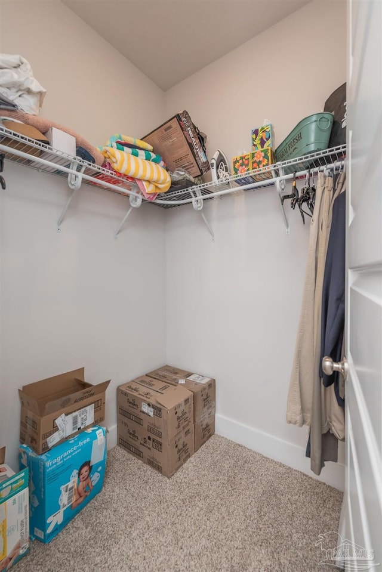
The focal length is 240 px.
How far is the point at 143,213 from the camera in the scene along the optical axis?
6.56ft

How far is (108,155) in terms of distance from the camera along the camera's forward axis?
140 cm

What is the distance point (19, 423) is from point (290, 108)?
245cm

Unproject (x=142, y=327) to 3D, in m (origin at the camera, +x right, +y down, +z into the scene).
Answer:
(-0.40, 0.35, 2.02)

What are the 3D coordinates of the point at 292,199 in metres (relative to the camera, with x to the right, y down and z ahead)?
(0.56, -0.48, 1.35)

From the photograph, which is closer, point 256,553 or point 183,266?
point 256,553

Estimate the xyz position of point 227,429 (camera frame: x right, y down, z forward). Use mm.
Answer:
(280, 1115, 1894)

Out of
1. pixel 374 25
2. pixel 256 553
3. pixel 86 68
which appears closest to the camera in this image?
pixel 374 25

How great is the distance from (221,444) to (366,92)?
2.07 m

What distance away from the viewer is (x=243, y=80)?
175 centimetres

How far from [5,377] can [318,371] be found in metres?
1.56

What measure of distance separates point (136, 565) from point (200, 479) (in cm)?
53

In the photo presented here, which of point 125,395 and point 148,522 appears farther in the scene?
point 125,395

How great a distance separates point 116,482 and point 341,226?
6.10 feet

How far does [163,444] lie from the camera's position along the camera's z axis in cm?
153

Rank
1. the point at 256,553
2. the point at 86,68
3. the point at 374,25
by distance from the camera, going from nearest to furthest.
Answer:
the point at 374,25, the point at 256,553, the point at 86,68

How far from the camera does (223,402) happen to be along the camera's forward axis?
6.31 feet

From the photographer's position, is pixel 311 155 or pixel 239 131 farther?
pixel 239 131

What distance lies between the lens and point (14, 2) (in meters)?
1.28

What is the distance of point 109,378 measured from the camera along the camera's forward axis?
5.81ft

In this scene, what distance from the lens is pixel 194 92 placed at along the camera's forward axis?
6.59 feet

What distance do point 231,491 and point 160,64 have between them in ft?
9.87

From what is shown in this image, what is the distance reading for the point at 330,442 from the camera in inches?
46.1
